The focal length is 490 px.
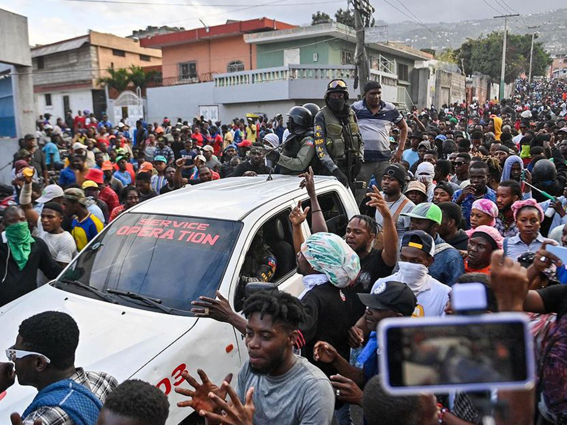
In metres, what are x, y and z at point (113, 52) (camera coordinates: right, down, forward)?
(-12.45, -11.73, 35.79)

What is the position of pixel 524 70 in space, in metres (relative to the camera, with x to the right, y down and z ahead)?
(35.13, -20.74, 71.94)

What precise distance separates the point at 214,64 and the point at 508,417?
104 feet

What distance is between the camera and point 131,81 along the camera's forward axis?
3243 centimetres

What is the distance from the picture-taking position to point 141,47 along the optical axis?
114 feet

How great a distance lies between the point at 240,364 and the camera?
3.21 metres

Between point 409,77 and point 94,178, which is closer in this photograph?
point 94,178

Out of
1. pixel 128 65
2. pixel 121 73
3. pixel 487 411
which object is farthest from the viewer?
pixel 128 65

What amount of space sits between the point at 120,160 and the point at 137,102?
19.2m

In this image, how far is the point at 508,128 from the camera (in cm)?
1244

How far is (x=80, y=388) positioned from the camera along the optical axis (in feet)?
6.76

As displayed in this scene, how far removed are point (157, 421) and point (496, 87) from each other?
6942 cm

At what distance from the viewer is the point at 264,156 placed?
8.50 m

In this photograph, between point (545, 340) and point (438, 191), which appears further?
point (438, 191)

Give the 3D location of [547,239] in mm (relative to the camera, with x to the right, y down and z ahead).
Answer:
(1775, 178, 3318)

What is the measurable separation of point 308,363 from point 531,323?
117 cm

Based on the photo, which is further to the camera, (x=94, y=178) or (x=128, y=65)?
(x=128, y=65)

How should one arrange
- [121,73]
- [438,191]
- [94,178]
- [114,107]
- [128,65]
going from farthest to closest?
[128,65] > [121,73] > [114,107] > [94,178] > [438,191]

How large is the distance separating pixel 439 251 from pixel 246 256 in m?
1.45

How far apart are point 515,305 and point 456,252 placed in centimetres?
263

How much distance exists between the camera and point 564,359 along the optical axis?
2.18 meters

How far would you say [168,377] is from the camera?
9.00 feet

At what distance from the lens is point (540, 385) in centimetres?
234
